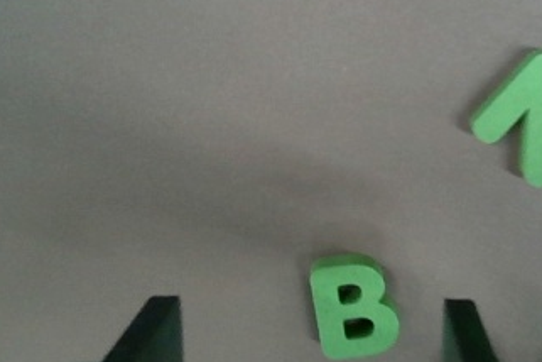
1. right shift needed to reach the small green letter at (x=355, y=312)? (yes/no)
yes
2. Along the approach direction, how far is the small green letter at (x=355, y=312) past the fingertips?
3.7 centimetres
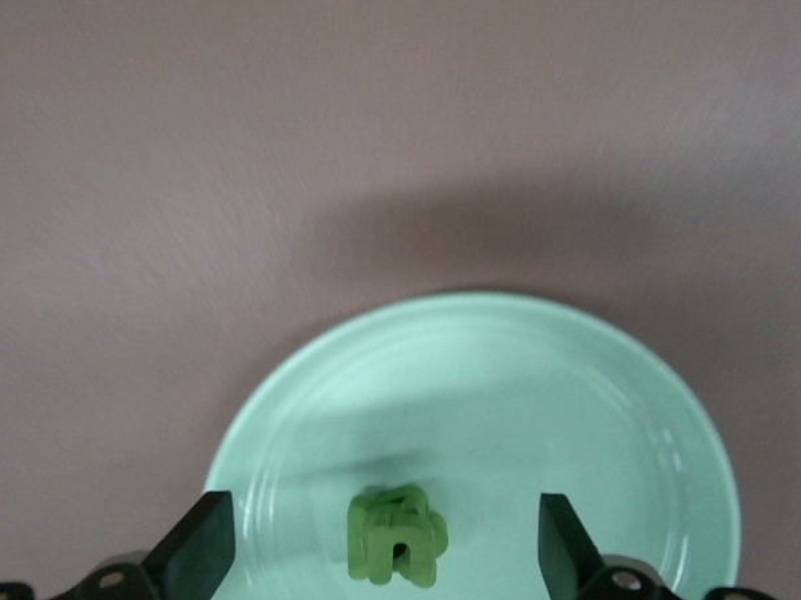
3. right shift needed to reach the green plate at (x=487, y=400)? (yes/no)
yes
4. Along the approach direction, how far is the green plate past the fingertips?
4.2 centimetres
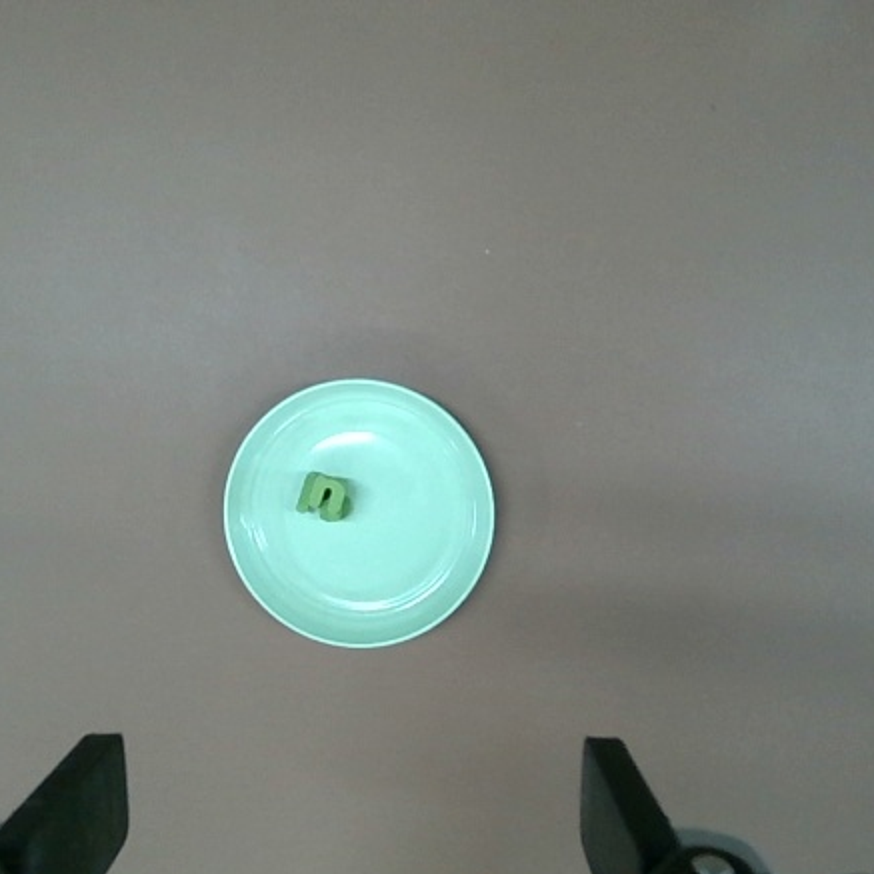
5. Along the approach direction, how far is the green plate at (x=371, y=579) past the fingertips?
43.1 centimetres
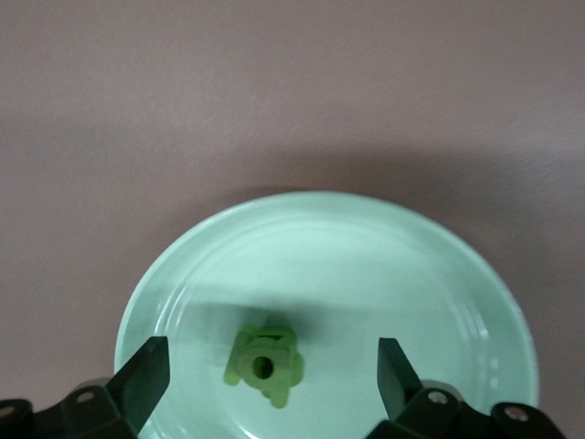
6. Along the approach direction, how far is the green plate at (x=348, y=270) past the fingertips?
1.7 centimetres
